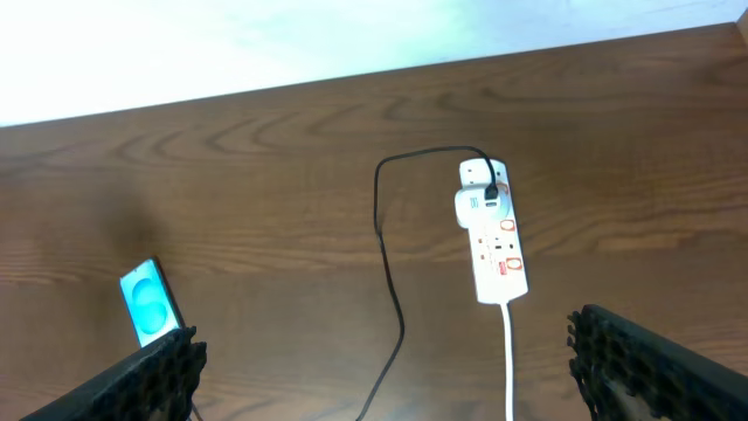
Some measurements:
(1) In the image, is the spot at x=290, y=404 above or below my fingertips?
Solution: Below
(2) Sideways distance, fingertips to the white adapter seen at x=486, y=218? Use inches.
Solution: Right: 5.9 inches
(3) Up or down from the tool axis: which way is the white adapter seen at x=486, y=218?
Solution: Down
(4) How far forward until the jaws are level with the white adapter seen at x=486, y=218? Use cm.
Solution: 38.0 centimetres
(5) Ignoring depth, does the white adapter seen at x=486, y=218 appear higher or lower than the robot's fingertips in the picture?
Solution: Higher
